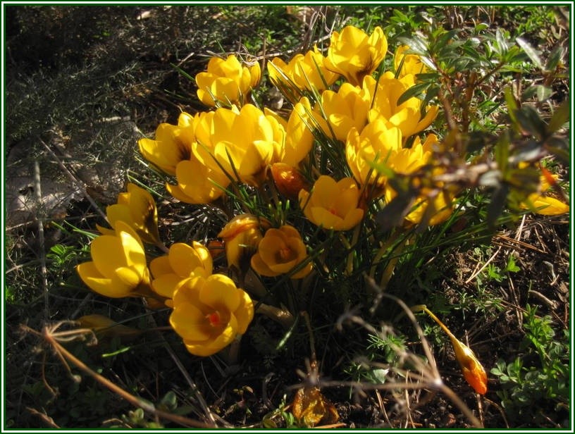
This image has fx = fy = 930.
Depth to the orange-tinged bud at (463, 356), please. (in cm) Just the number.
52.5
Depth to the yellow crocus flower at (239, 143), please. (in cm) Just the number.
50.6
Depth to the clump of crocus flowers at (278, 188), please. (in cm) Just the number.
51.6
